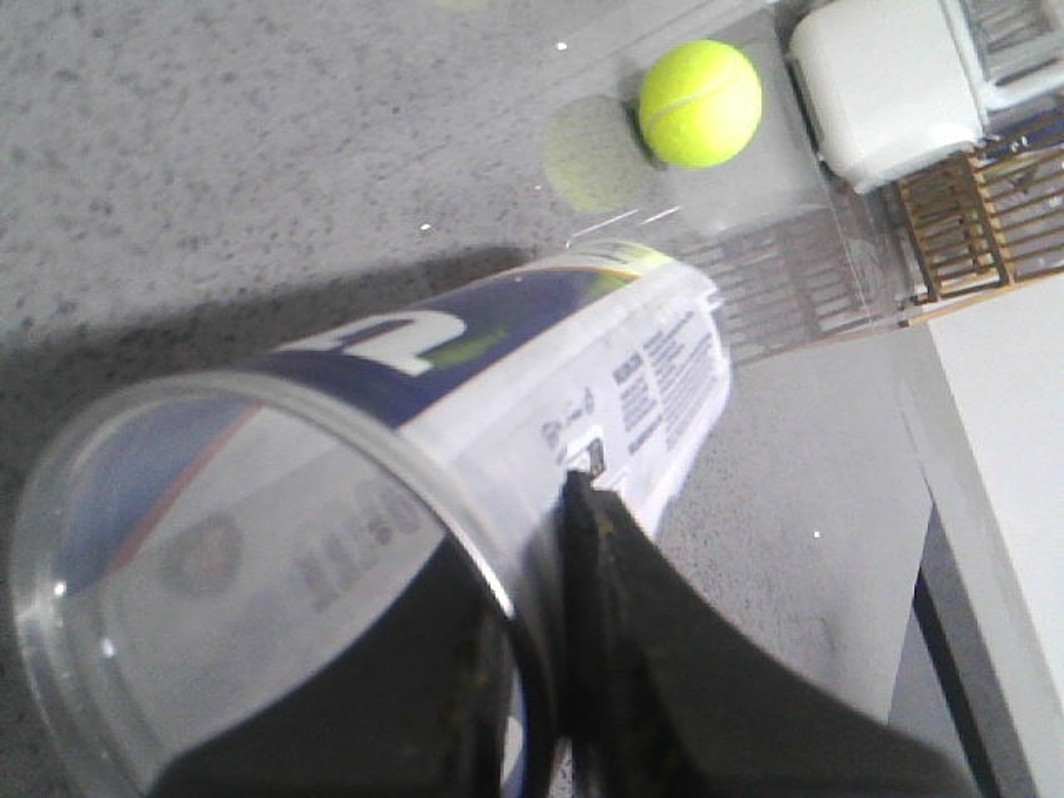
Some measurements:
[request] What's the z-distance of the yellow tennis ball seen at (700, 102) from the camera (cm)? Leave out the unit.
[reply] 42.2
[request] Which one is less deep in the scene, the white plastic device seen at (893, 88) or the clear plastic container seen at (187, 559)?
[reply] clear plastic container
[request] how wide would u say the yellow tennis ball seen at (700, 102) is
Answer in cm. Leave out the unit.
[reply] 6.5
